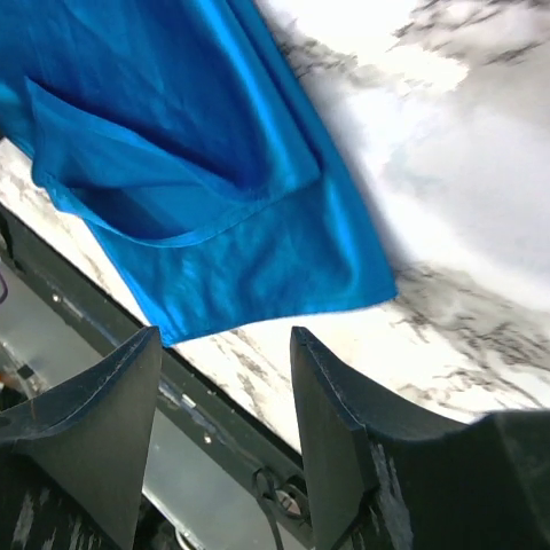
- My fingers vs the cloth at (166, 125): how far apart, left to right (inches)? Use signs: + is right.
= -1.2
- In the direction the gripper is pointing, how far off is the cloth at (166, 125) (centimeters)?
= 11.3
